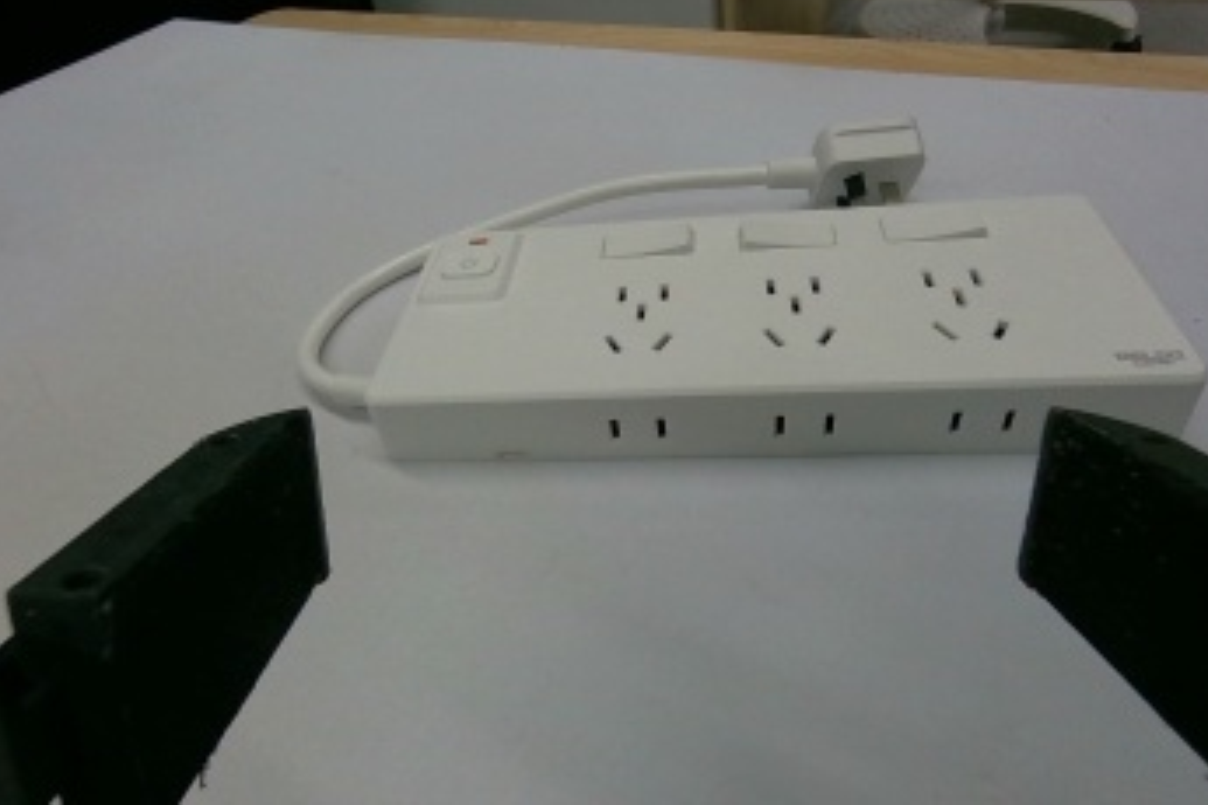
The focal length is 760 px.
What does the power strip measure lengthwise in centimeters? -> ~21.0 centimeters
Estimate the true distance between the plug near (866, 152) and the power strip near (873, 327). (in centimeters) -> ~8.7 centimeters
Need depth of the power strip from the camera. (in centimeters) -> ~20.3 centimeters
